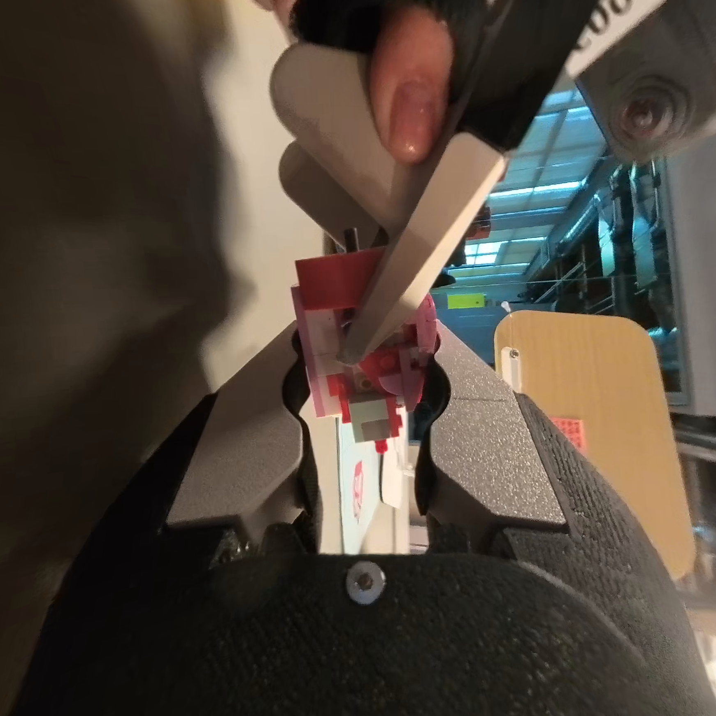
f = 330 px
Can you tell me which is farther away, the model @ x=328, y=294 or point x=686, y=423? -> Point x=686, y=423
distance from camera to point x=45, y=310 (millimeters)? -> About 69 millimetres
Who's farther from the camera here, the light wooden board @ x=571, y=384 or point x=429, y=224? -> The light wooden board @ x=571, y=384
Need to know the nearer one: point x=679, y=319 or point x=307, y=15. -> Point x=307, y=15
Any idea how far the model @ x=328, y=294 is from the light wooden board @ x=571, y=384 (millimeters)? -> About 468 millimetres
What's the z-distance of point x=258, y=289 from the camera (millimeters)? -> About 141 millimetres
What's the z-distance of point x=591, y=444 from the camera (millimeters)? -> About 430 millimetres
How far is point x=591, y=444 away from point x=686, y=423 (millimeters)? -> About 3284 millimetres
